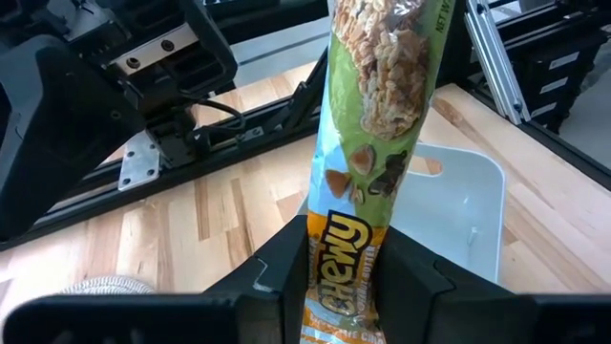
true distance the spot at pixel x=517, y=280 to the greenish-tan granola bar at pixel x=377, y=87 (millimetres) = 236
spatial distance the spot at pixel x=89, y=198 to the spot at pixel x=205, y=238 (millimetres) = 174
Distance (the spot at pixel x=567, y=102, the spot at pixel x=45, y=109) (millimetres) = 649
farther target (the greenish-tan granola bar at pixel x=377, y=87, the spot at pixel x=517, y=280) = spot at pixel x=517, y=280
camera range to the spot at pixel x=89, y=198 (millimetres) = 371
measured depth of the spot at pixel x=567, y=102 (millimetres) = 493
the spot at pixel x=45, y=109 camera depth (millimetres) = 131
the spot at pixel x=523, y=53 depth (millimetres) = 414
